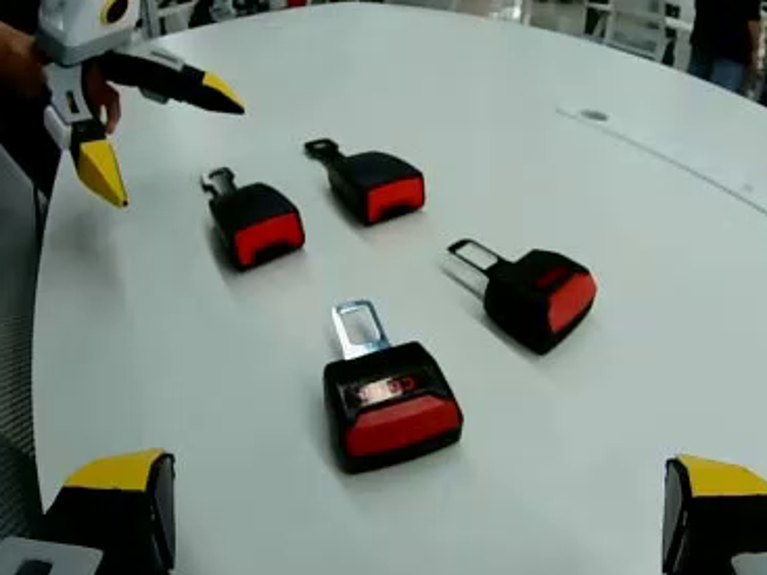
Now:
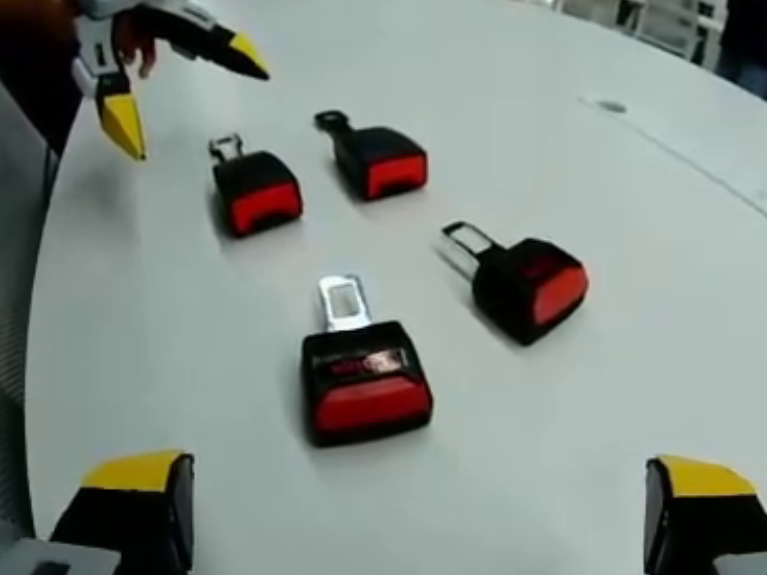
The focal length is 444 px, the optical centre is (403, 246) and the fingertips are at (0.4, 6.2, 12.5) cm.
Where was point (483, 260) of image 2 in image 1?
[492, 275]
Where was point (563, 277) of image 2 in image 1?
[573, 284]
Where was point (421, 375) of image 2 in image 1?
[449, 392]
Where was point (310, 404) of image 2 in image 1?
[339, 431]
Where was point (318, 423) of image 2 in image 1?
[349, 449]
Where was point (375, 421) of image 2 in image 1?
[407, 442]
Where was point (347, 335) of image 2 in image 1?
[370, 359]
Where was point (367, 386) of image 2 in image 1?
[397, 408]
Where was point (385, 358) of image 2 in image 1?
[411, 379]
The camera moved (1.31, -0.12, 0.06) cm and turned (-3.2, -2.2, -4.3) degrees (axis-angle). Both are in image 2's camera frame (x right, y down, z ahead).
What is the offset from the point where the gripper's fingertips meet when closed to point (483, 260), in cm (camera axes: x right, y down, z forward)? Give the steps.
In image 1: (492, 275)
Lens distortion: small
Without the rotation = (492, 275) rotated by (3.2, 2.2, 4.3) degrees = (508, 258)
Shift in x = 508 - 483 = 25 px
Pixels from centre = 508 - 403 = 105 px
Depth = (focal length * move right - pixels from centre * move ahead) / shift = (444 * 1.31 - 105 * 0.06) / 25 = (581.64 - 6.3) / 25 = 575.34 / 25 = 23.0 cm
Right of the camera = (x - centre x) * depth / focal length = (483 - 403) * 23.0 / 444 = 4.1 cm
Down from the camera = (y - centre y) * depth / focal length = (260 - 246) * 23.0 / 444 = 0.7 cm
From the fingertips = (right, down, depth) - fingertips = (4.1, 0.7, 23.0) - (0.4, 6.2, 12.5) = (3.7, -5.5, 10.5) cm
Would the fingertips close on that exact spot? no
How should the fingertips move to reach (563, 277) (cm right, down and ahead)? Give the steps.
In image 1: (573, 284)
Lens distortion: small
Without the rotation = (573, 284) rotated by (3.2, 2.2, 4.3) degrees = (590, 273)
Shift in x = 590 - 563 = 27 px
Pixels from centre = 590 - 403 = 187 px
Depth = (focal length * move right - pixels from centre * move ahead) / shift = (444 * 1.31 - 187 * 0.06) / 27 = (581.64 - 11.22) / 27 = 570.42 / 27 = 21.1 cm
Right of the camera ≈ 7.9 cm
Down from the camera ≈ 1.5 cm
From the fingertips = (right, down, depth) - fingertips = (7.9, 1.5, 21.1) - (0.4, 6.2, 12.5) = (7.5, -4.7, 8.6) cm
Would the fingertips close on that exact spot? no
